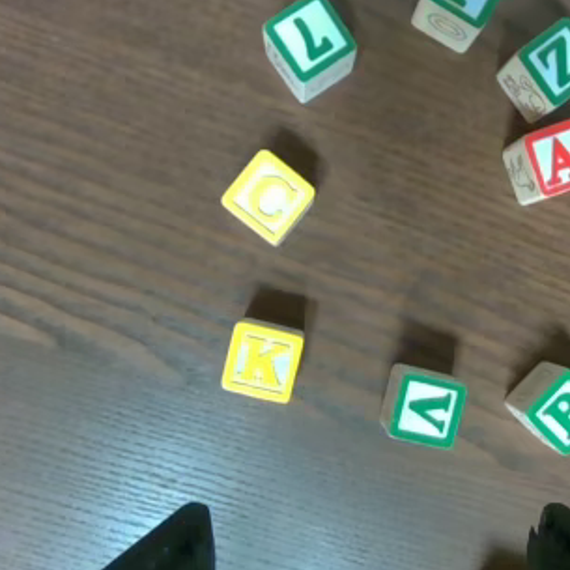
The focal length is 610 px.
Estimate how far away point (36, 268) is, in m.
0.28
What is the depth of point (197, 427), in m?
0.29
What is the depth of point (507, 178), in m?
0.30
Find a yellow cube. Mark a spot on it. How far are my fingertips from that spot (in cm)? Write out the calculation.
Where the fingertips would meet: pixel (363, 539), depth ≈ 9.5 cm
Yellow cube: pixel (271, 193), depth ≈ 25.9 cm
Forward = object depth - fingertip depth = 25.9 - 9.5 = 16.4 cm
Right of the fingertips ≈ -4.1 cm
Down from the fingertips ≈ -9.0 cm
Total distance = √(forward² + right² + down²) = √(16.4² + (-4.1)² + (-9.0)²) = 19.2 cm
